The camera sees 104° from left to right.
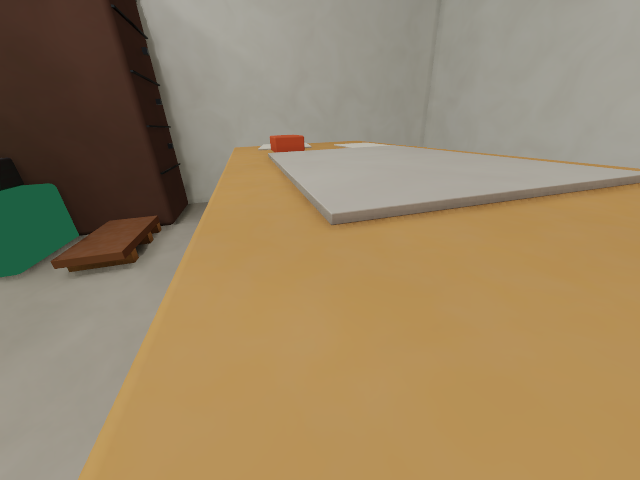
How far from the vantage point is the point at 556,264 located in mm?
192

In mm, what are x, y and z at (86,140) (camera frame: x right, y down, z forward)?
(-1921, -818, 2060)

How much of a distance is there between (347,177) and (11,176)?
9.534ft

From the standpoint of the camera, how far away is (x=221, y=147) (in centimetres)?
309.7

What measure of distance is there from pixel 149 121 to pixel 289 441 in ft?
9.39

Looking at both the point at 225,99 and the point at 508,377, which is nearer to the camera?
the point at 508,377

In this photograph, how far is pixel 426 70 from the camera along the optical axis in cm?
340.4

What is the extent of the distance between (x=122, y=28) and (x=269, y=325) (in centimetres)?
291.9

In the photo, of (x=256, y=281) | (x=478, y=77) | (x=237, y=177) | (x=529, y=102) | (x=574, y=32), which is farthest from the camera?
(x=478, y=77)

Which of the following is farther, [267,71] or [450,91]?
[450,91]

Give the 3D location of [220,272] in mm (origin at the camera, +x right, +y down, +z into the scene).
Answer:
(-79, 26, 200)

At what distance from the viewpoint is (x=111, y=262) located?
177.6 cm

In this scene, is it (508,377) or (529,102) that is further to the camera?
(529,102)

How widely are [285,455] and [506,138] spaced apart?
335.8 centimetres

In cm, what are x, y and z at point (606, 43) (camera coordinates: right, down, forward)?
(206.2, -141.4, 180.2)

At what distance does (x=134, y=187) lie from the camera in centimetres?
228.1

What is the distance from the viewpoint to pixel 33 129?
1948mm

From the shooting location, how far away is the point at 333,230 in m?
0.27

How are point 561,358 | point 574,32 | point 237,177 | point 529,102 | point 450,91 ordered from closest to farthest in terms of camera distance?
point 561,358
point 237,177
point 574,32
point 529,102
point 450,91

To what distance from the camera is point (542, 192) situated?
0.35 meters

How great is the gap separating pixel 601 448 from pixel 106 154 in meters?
2.91

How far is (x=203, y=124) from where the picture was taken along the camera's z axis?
2953 millimetres

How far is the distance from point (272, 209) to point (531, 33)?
3265 millimetres
